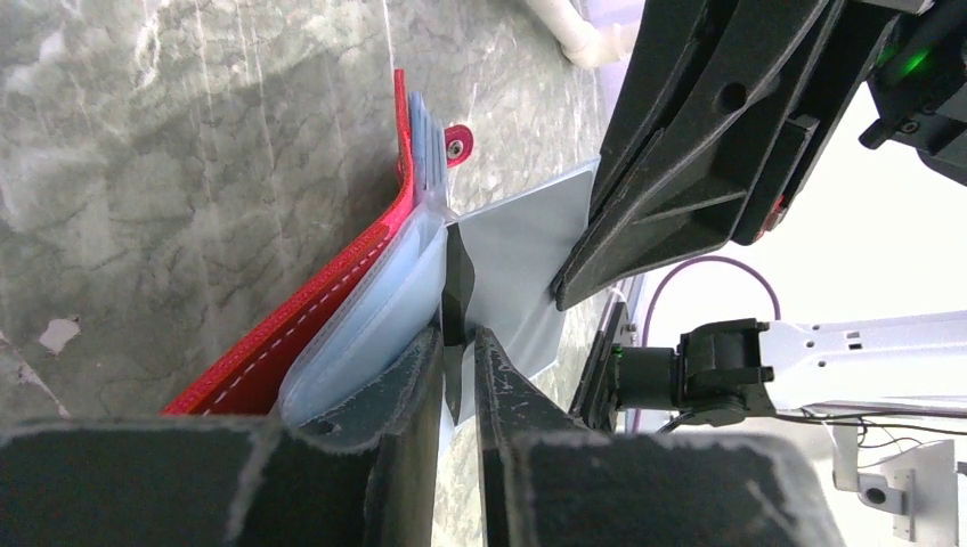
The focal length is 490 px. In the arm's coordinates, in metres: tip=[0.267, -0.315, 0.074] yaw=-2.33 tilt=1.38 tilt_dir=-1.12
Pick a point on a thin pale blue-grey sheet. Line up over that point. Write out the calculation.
Thin pale blue-grey sheet: at (515, 258)
Where the gripper would land: (317, 345)
Gap right in the picture ≈ 0.001 m
Gap up in the picture ≈ 0.022 m
Picture right, in the arm's axes = (cos(yaw), sin(yaw)) = (cos(-2.33), sin(-2.33)) = (-0.688, -0.725)
Picture up, in the arm's axes = (-sin(yaw), cos(yaw)) = (0.725, -0.688)
Move = gap right × picture right + gap up × picture up = 0.001 × (-0.688, -0.725) + 0.022 × (0.725, -0.688) = (0.015, -0.016) m
Target = tip + move = (0.267, -0.315) + (0.015, -0.016) = (0.282, -0.331) m
Distance to move = √(0.015² + (-0.016)²) = 0.022 m
Lined up before the move (within 0.02 m)? 0.022 ≥ 0.02, so no
